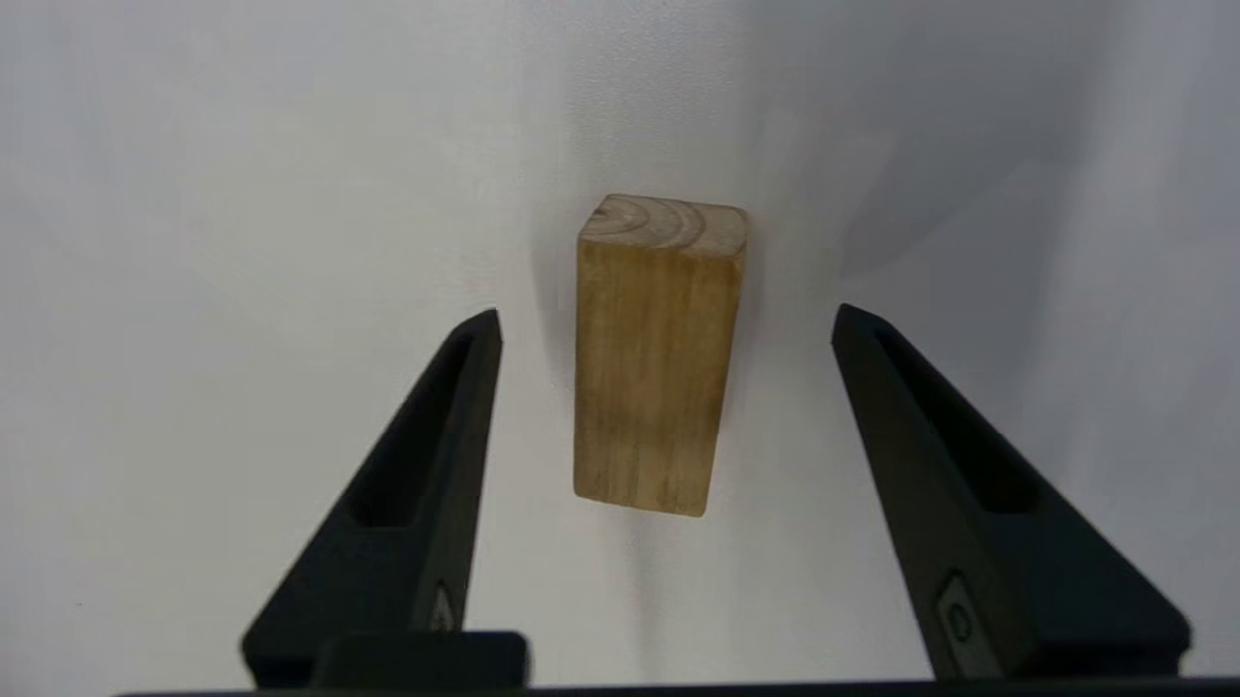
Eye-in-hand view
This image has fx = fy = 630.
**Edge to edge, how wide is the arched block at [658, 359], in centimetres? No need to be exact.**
around 3 cm

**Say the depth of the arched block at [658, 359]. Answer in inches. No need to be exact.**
around 4 in

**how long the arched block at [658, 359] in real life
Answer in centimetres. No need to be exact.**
around 6 cm

